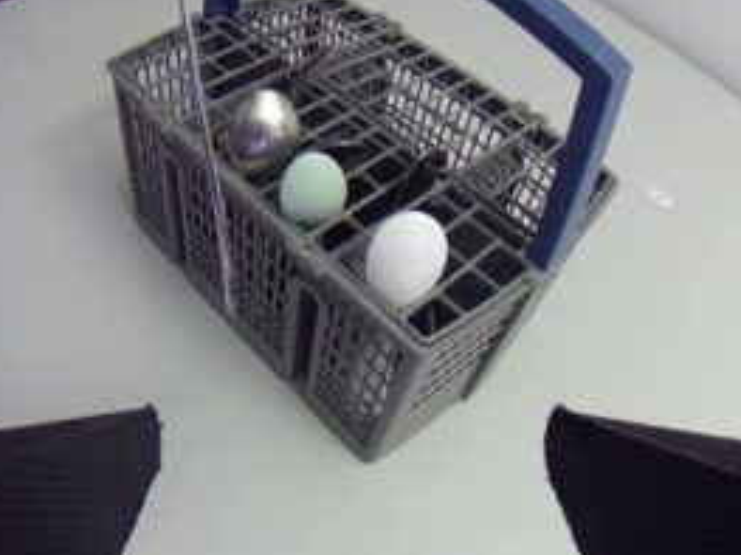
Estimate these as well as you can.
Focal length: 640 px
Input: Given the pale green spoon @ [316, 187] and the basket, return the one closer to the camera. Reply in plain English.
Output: When the pale green spoon @ [316, 187] and the basket are compared by distance to the camera, the closer is the pale green spoon.
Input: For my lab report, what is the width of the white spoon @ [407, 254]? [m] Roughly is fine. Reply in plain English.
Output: Edge to edge, the white spoon @ [407, 254] spans 0.03 m.
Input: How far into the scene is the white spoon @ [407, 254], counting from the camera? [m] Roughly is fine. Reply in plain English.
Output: Along the camera's viewing axis, the white spoon @ [407, 254] is 0.21 m out.
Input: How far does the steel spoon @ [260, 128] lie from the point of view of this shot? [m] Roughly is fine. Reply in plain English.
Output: Measured from the camera, the steel spoon @ [260, 128] is 0.24 m away.
